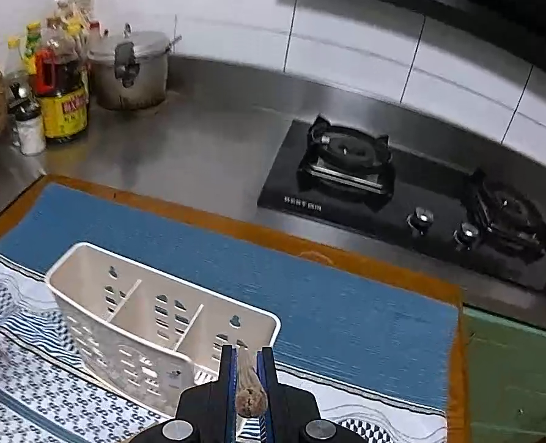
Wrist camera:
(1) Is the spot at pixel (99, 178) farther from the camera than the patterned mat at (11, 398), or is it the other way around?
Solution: The spot at pixel (99, 178)
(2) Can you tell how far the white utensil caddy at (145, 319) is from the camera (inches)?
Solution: 13.4 in
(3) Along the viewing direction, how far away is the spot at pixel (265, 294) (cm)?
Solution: 47.6 cm
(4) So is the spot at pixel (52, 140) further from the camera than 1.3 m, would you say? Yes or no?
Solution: No
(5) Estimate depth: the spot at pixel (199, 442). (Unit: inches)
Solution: 2.8 in
